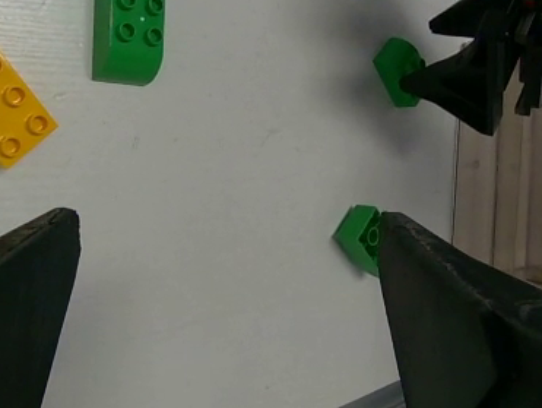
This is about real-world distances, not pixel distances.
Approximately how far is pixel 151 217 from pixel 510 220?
1.412 ft

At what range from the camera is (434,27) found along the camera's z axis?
0.451 m

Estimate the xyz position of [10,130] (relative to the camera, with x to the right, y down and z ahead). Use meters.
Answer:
(-0.116, -0.032, 0.248)

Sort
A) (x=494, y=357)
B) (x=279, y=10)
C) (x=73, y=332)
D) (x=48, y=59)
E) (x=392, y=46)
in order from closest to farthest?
(x=494, y=357) → (x=48, y=59) → (x=73, y=332) → (x=279, y=10) → (x=392, y=46)

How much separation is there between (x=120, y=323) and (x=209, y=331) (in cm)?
6.2

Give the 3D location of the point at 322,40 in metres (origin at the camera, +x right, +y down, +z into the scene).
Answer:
(0.036, -0.117, 0.404)

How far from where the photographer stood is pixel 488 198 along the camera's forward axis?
0.578 metres

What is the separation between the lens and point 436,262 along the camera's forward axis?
107 millimetres

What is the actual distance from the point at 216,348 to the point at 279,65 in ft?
0.614

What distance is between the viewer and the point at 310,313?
1.374 feet

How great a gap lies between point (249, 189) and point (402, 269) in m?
0.247

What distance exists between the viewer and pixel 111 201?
0.306 m

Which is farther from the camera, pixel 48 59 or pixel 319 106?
pixel 319 106

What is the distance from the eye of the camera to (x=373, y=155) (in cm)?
45.3

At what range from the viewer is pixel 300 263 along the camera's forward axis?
1.337 feet

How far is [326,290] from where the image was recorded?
0.428 m

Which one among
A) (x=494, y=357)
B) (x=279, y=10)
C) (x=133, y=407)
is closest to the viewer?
(x=494, y=357)

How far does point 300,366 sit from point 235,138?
17.1 cm

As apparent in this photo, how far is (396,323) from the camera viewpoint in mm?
132

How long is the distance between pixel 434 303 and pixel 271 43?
0.295m

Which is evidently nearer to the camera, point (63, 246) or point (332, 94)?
point (63, 246)

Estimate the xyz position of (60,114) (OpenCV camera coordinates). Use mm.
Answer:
(-106, -45, 282)

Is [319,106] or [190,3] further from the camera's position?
[319,106]
